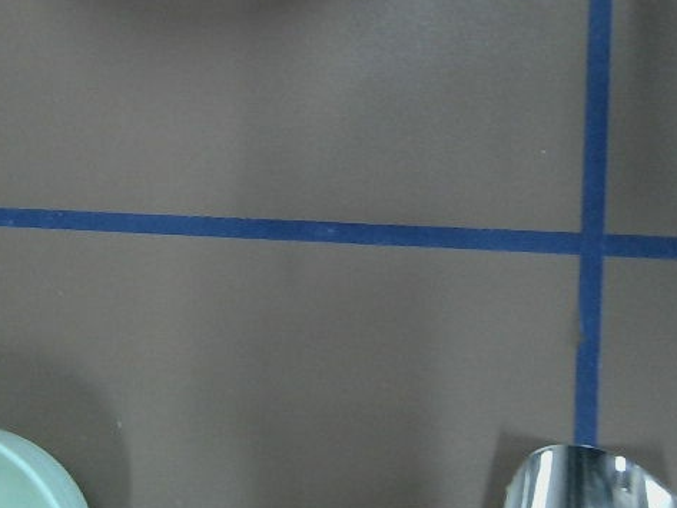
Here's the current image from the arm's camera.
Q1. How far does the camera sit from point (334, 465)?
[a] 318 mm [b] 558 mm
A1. a

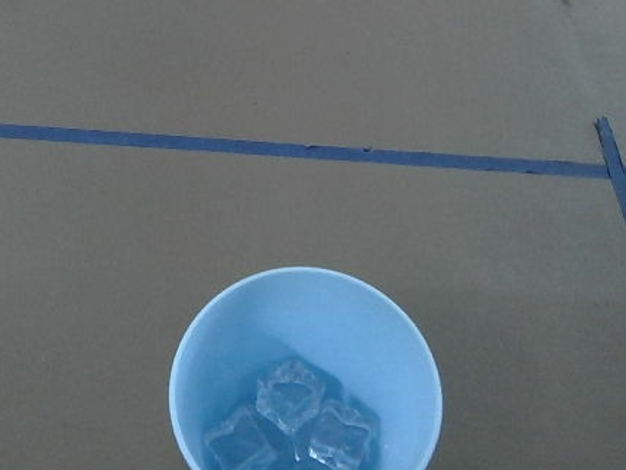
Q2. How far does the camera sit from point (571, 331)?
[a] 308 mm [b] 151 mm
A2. a

